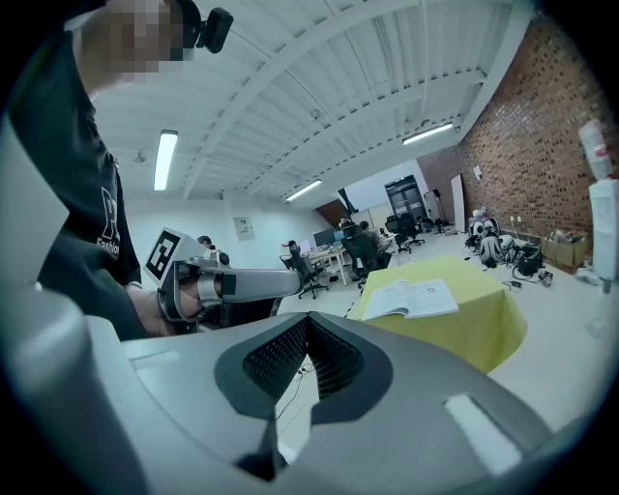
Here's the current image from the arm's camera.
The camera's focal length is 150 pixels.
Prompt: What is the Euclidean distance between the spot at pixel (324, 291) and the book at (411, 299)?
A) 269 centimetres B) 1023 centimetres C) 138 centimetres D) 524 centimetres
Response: A

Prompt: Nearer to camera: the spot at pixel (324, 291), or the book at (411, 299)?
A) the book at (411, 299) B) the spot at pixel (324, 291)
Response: A

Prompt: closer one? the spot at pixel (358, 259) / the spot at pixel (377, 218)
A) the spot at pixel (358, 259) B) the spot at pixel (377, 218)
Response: A

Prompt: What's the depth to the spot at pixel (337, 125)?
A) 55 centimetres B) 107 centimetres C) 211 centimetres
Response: C

